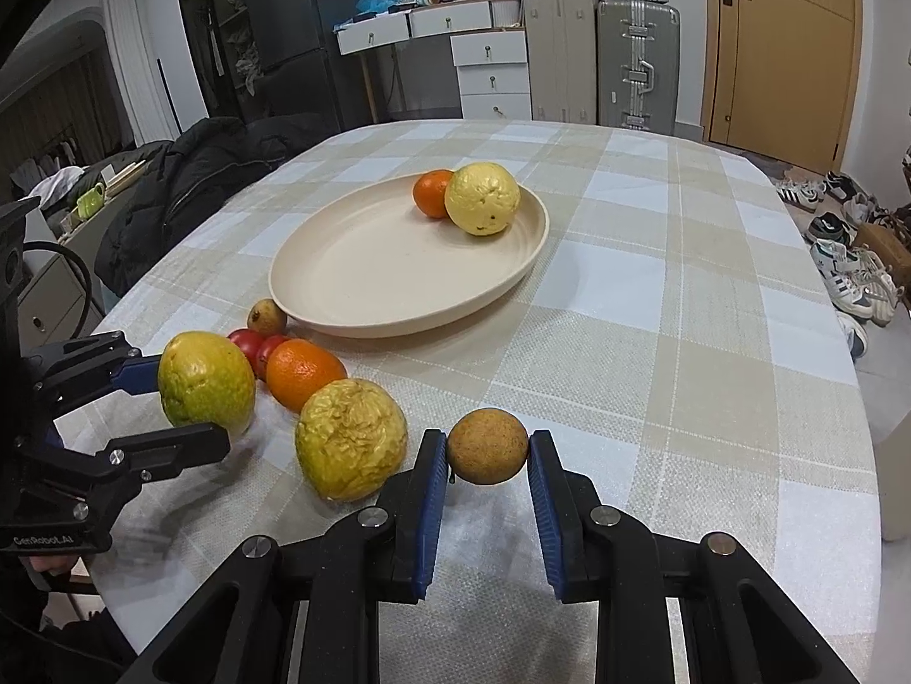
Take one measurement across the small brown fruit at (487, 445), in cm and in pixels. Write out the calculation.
True span ≈ 2.5 cm
Edges: (487, 408), (487, 485)
Span in the image = 485 - 408 = 77 px
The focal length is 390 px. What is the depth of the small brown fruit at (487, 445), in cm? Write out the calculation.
Depth = focal length * true span / span in the image = 390 * 2.5 / 77 = 12.7 cm
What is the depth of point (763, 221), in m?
0.30
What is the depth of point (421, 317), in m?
0.20
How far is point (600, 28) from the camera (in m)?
1.43
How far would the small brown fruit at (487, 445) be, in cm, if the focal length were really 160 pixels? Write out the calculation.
Depth = focal length * true span / span in the image = 160 * 2.5 / 77 = 5.2 cm
